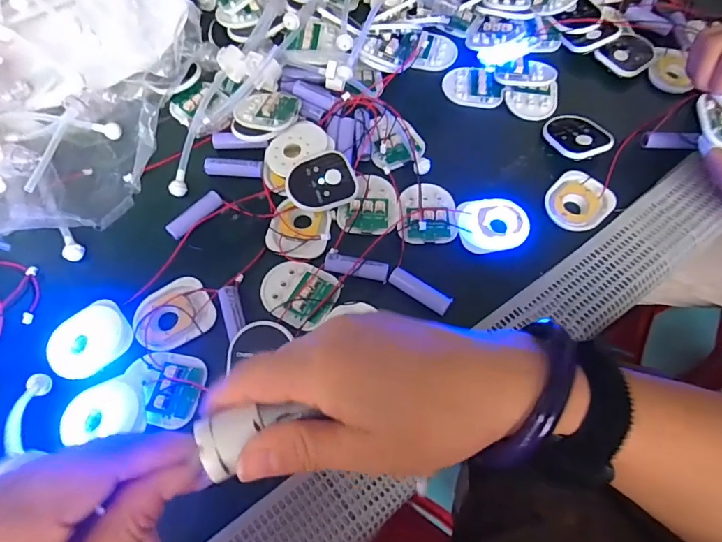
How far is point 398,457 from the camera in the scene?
0.185m

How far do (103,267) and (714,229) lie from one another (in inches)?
20.28

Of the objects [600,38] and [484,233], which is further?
[600,38]

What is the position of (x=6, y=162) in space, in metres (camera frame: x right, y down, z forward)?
(-0.278, -0.085, 0.362)

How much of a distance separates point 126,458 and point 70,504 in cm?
2.4

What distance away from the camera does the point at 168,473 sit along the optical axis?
19.5 centimetres

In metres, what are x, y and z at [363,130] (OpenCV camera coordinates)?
(0.002, -0.125, 0.410)

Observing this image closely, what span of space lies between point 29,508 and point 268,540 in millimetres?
164

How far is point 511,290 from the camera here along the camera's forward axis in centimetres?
36.2

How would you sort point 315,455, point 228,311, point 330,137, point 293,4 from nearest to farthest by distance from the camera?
1. point 315,455
2. point 228,311
3. point 330,137
4. point 293,4

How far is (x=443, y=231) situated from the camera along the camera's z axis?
0.376 m

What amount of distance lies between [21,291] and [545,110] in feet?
1.552

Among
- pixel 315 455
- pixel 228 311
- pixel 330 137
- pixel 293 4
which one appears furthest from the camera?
pixel 293 4

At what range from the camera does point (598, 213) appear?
15.06 inches

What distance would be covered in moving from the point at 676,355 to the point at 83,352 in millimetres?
1381

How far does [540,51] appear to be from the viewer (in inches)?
18.79

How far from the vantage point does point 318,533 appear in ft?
0.935

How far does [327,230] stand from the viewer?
0.380 m

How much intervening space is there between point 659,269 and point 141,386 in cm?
40.0

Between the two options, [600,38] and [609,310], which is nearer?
[609,310]

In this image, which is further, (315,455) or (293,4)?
(293,4)

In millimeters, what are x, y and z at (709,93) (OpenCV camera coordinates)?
(272, -138, 360)

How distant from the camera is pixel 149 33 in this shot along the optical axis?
43.2 centimetres
